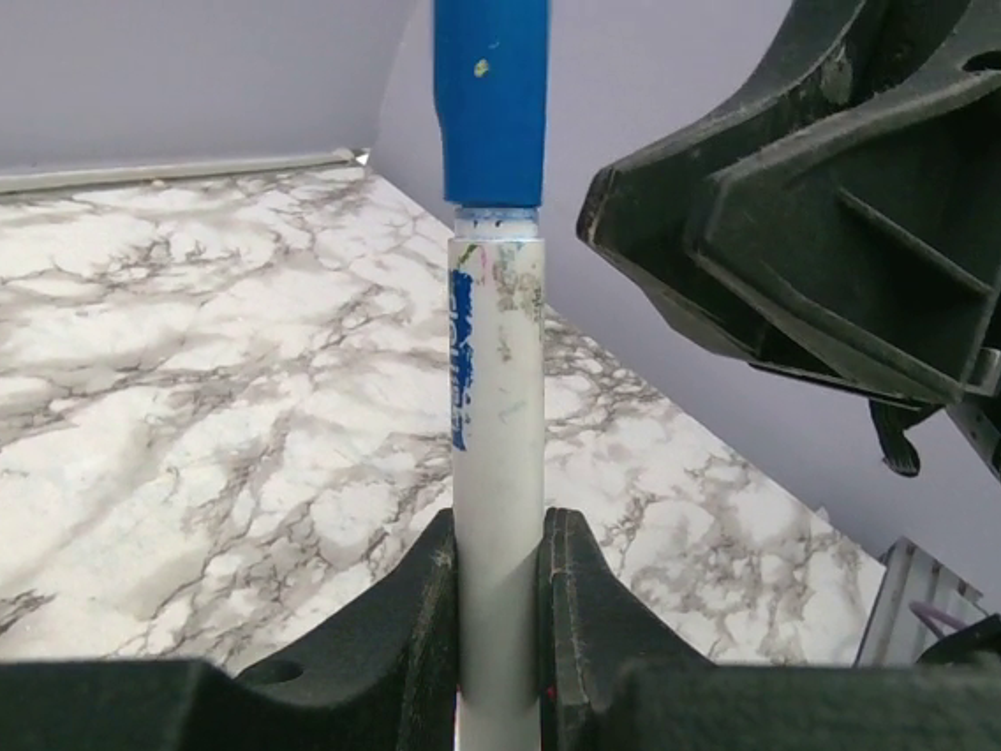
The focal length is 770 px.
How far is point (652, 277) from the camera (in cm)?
14.4
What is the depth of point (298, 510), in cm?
47.3
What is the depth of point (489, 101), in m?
0.105
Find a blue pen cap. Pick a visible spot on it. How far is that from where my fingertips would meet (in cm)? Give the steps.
Where the fingertips would meet: at (507, 527), depth: about 14.9 cm
Blue pen cap: at (489, 136), depth: about 10.6 cm
Ahead = object depth - fingertip depth = 10.6 - 14.9 = -4.3 cm
Right of the fingertips: about 0.0 cm
Down from the fingertips: about -6.0 cm
Distance = sqrt(ahead^2 + right^2 + down^2) = sqrt((-4.3)^2 + 0.0^2 + (-6.0)^2) = 7.4 cm
